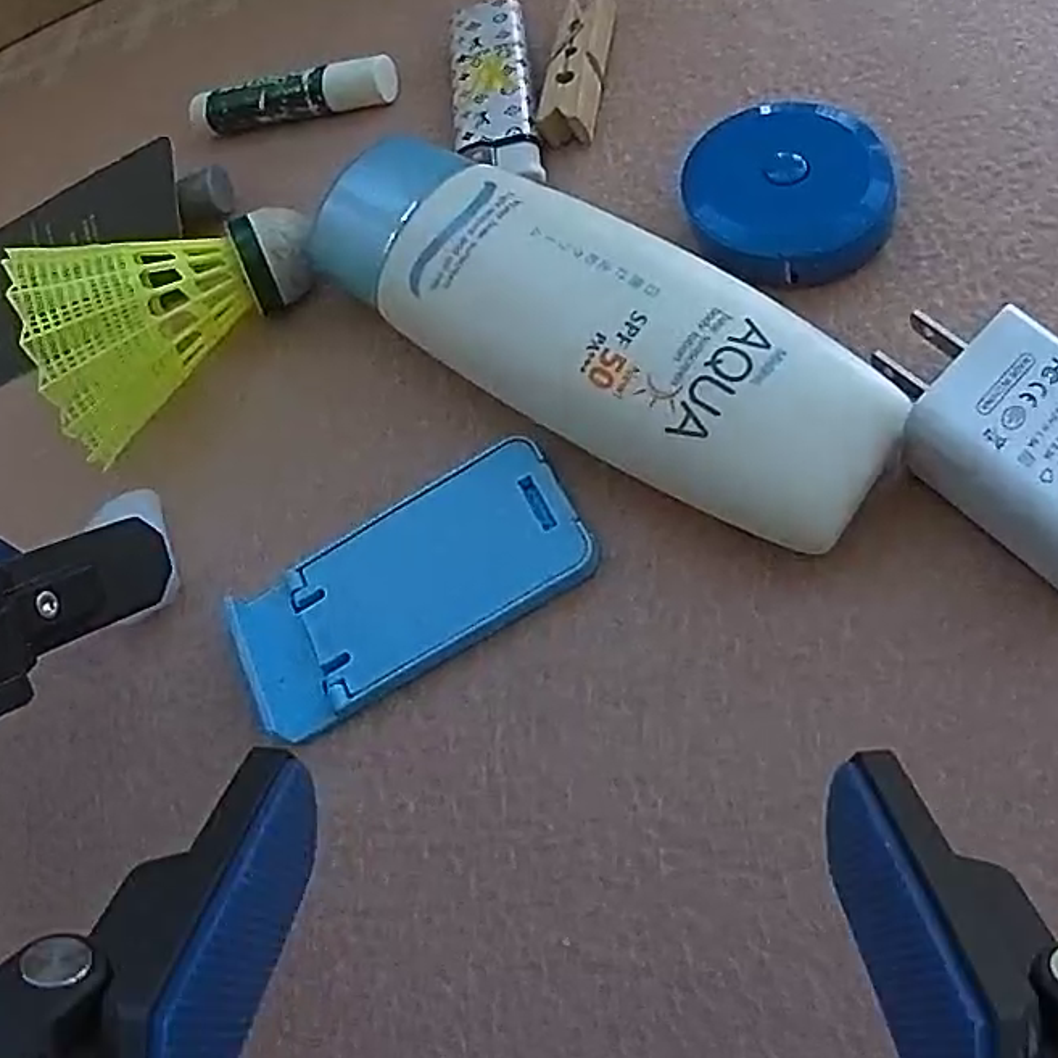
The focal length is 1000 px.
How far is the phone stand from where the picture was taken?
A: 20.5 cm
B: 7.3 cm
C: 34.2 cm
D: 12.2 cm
A: 20.5 cm
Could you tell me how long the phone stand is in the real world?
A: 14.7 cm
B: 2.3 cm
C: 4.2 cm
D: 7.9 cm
D: 7.9 cm
